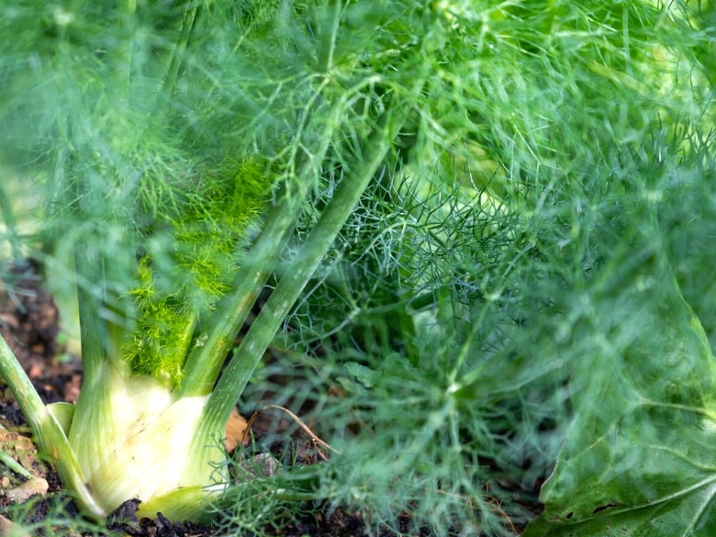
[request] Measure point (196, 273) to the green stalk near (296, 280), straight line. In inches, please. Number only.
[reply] 2.3
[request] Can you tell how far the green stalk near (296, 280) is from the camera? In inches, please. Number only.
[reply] 30.4
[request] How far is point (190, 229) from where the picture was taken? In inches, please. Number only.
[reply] 31.6
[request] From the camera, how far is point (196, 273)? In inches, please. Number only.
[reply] 31.5
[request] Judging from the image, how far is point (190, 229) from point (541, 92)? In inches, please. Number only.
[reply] 7.5
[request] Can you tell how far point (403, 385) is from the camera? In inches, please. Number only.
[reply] 28.5
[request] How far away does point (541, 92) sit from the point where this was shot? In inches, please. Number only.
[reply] 30.9
